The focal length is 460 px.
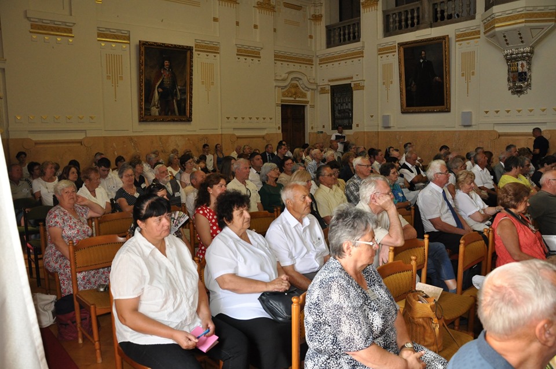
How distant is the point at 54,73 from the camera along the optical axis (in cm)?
1056

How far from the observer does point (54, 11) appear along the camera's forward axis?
34.4 feet

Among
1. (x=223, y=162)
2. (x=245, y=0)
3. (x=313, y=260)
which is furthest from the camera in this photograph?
(x=245, y=0)

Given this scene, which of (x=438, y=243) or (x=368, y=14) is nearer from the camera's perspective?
(x=438, y=243)

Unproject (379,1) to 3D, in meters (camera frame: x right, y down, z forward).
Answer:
(3.11, -5.60, 14.00)

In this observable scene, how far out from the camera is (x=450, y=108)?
12.9 meters

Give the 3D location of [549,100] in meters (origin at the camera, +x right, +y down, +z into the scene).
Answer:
(6.52, -2.02, 11.00)

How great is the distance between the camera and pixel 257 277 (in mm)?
3221

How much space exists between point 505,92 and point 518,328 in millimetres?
11636

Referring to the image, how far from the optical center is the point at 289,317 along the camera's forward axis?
116 inches

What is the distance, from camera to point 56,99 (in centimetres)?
1065

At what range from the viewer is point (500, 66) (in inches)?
462

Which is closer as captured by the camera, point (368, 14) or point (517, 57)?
point (517, 57)

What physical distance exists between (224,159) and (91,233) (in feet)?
10.7

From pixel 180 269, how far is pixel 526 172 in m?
6.12

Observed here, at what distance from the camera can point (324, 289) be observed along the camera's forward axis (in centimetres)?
227

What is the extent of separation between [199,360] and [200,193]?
2026mm

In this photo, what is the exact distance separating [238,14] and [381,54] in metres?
4.58

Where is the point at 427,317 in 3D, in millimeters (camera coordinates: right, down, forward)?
(925, 819, 2828)

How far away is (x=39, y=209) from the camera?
5848 mm

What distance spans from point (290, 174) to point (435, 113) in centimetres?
680

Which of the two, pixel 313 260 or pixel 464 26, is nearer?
pixel 313 260

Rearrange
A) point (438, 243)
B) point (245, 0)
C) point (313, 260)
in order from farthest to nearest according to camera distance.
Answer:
point (245, 0)
point (438, 243)
point (313, 260)
